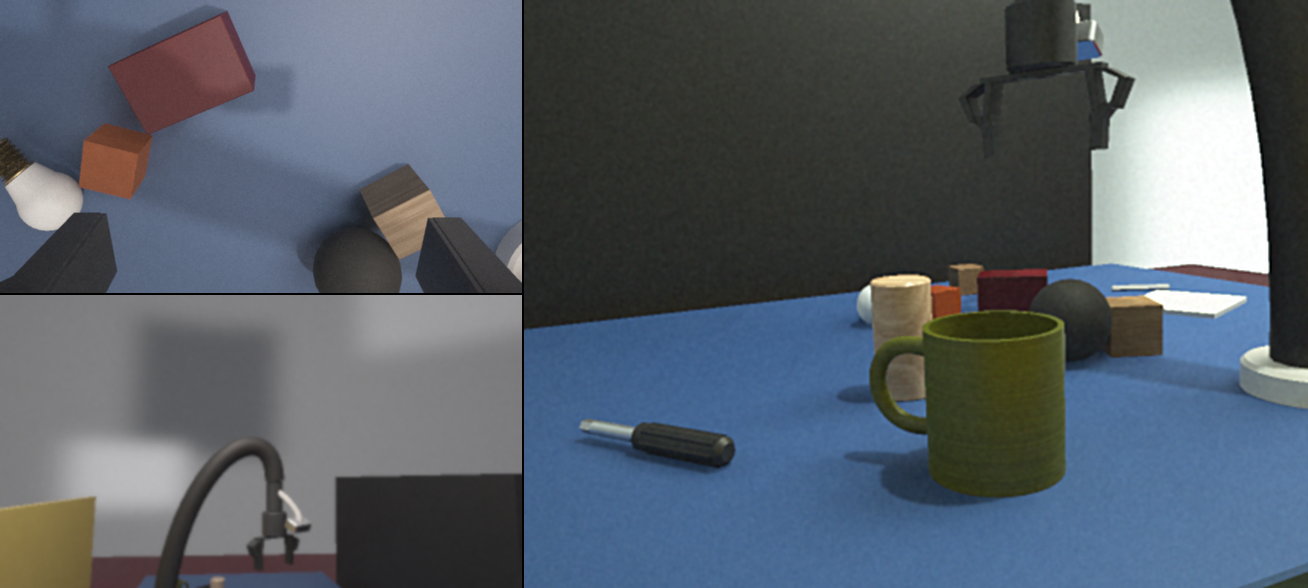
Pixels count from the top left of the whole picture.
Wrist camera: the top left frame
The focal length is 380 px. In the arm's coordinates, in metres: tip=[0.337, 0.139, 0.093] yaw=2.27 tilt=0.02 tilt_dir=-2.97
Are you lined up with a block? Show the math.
Block: pixel (185, 73)
Spot straight below the gripper: (264, 101)
Gap right in the image ≈ -0.047 m
Gap up in the image ≈ 0.029 m
Image right, in the arm's axes = (cos(yaw), sin(yaw)) = (cos(2.27), sin(2.27)) = (-0.644, 0.765)
Image up, in the arm's axes = (-sin(yaw), cos(yaw)) = (-0.765, -0.644)
Move = gap right × image right + gap up × image up = -0.047 × (-0.644, 0.765) + 0.029 × (-0.765, -0.644) = (0.008, -0.055) m
Goal = tip + move = (0.337, 0.139) + (0.008, -0.055) = (0.345, 0.084) m
Distance to move = √(0.008² + (-0.055)²) = 0.056 m
Lined up (within 0.02 m)? 0.056 ≥ 0.02, so no
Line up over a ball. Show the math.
Ball: pixel (356, 264)
Spot straight below the gripper: (264, 101)
Gap right in the image ≈ 0.064 m
Gap up in the image ≈ -0.102 m
Image right, in the arm's axes = (cos(yaw), sin(yaw)) = (cos(2.27), sin(2.27)) = (-0.644, 0.765)
Image up, in the arm's axes = (-sin(yaw), cos(yaw)) = (-0.765, -0.644)
Move = gap right × image right + gap up × image up = 0.064 × (-0.644, 0.765) + (-0.102) × (-0.765, -0.644) = (0.037, 0.115) m
Goal = tip + move = (0.337, 0.139) + (0.037, 0.115) = (0.374, 0.254) m
Distance to move = √(0.037² + 0.115²) = 0.121 m
Lined up before the move (within 0.02 m)? 0.121 ≥ 0.02, so no
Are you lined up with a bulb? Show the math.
Bulb: pixel (38, 190)
Spot straight below the gripper: (264, 101)
Gap right in the image ≈ -0.159 m
Gap up in the image ≈ -0.054 m
Image right, in the arm's axes = (cos(yaw), sin(yaw)) = (cos(2.27), sin(2.27)) = (-0.644, 0.765)
Image up, in the arm's axes = (-sin(yaw), cos(yaw)) = (-0.765, -0.644)
Move = gap right × image right + gap up × image up = -0.159 × (-0.644, 0.765) + (-0.054) × (-0.765, -0.644) = (0.144, -0.087) m
Goal = tip + move = (0.337, 0.139) + (0.144, -0.087) = (0.481, 0.052) m
Distance to move = √(0.144² + (-0.087)²) = 0.168 m
Lined up (within 0.02 m)? 0.168 ≥ 0.02, so no
